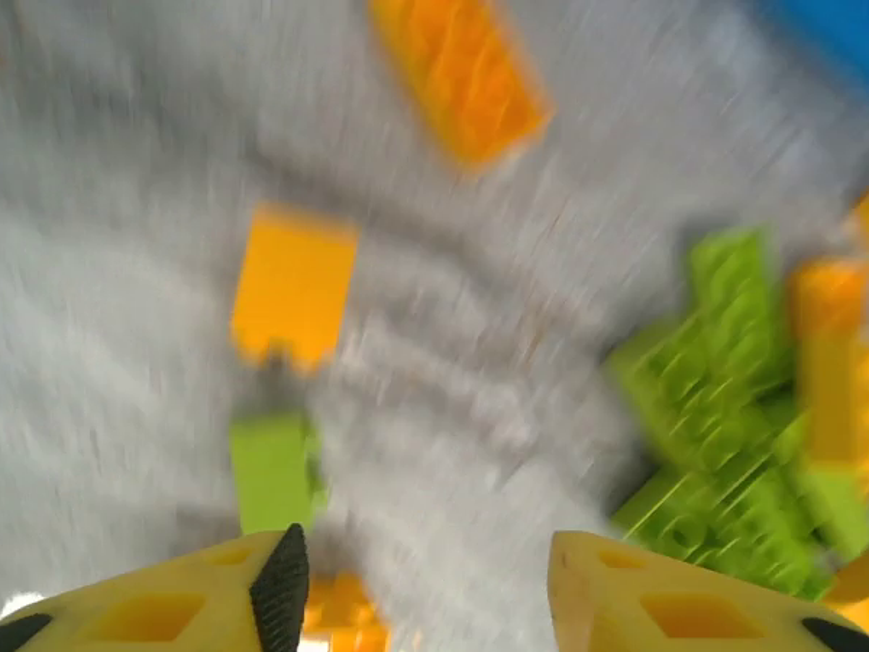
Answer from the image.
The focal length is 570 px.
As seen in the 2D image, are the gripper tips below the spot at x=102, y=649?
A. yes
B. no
B.
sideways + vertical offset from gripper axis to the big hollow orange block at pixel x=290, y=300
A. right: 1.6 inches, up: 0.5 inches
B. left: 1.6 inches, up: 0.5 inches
B.
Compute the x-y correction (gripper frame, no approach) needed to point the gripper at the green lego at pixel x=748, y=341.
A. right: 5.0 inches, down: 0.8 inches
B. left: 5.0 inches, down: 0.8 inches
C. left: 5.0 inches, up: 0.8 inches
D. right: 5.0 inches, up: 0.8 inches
A.
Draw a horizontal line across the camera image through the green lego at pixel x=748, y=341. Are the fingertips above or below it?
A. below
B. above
A.
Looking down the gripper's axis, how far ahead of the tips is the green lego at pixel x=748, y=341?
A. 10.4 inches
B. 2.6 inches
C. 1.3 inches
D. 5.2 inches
D.
